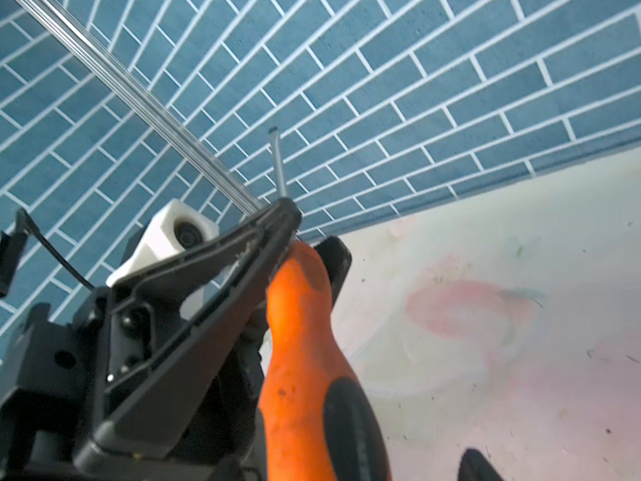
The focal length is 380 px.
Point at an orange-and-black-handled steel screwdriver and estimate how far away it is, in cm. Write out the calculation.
Location: (303, 368)
Edge pixels: (263, 416), (369, 405)
Apparent size = √((369 − 263)² + (416 − 405)²) = 107 px
True size ≈ 2.5 cm
Distance from the camera = focal length × true size ÷ apparent size = 380 × 2.5 ÷ 107 = 8.9 cm
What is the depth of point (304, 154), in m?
0.700
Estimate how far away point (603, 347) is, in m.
0.330
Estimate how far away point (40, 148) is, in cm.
62.7
